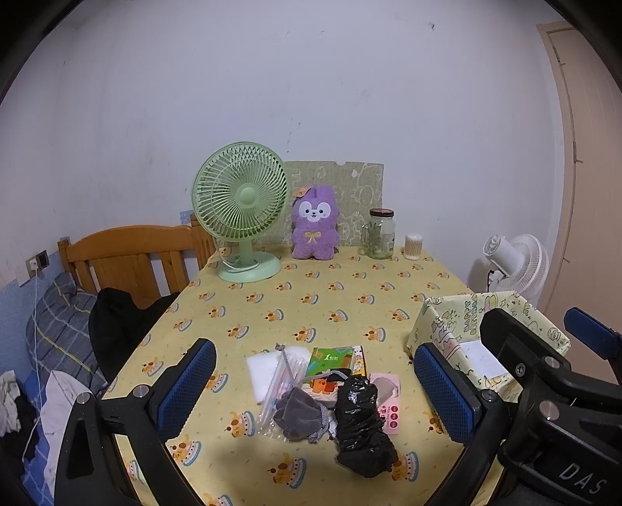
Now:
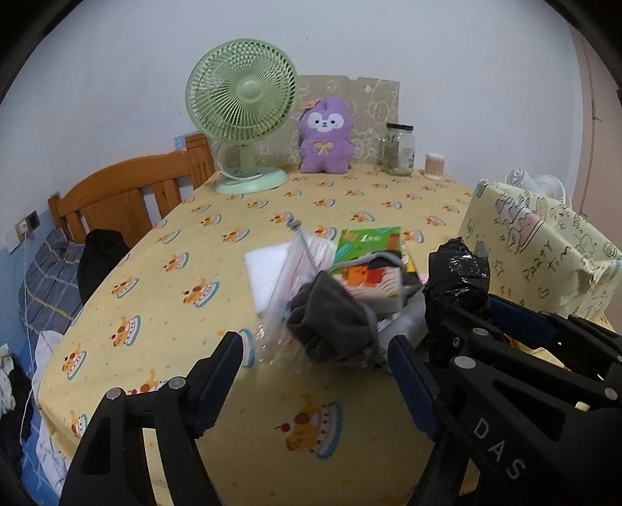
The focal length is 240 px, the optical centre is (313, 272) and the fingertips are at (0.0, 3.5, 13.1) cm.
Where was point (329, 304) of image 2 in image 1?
[296, 410]
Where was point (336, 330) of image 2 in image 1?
[300, 424]
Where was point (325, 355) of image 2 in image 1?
[293, 436]
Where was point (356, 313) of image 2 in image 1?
[314, 411]
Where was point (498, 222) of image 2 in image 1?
[432, 339]
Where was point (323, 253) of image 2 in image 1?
[299, 366]
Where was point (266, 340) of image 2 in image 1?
[263, 421]
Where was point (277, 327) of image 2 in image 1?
[269, 414]
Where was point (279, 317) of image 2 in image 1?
[270, 409]
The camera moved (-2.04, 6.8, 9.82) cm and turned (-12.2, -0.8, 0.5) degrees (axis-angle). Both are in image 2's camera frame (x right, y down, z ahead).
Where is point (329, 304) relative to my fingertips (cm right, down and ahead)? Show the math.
Match in image 1: (296, 410)
Lens distortion: too large to triangulate
Estimated depth: about 12.6 cm
Right of the camera = (x - centre x) * depth / focal length = (329 - 313) * 12.6 / 240 = 0.8 cm
Down from the camera = (y - centre y) * depth / focal length = (304 - 272) * 12.6 / 240 = 1.7 cm
Offset = (right, down, depth) - fingertips = (0.8, 1.7, 12.6) - (0.0, 3.5, 13.1) = (0.8, -1.8, -0.5) cm
If I closed now, would that point be between the fingertips? no
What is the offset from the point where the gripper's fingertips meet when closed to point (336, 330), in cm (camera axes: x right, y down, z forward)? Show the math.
Match in image 1: (300, 424)
Lens distortion: too large to triangulate
Estimated depth: about 11.7 cm
Right of the camera = (x - centre x) * depth / focal length = (336 - 313) * 11.7 / 240 = 1.1 cm
Down from the camera = (y - centre y) * depth / focal length = (330 - 272) * 11.7 / 240 = 2.8 cm
Offset = (right, down, depth) - fingertips = (1.1, 2.8, 11.7) - (0.0, 3.5, 13.1) = (1.1, -0.7, -1.4) cm
If I closed now, would that point be between the fingertips? yes
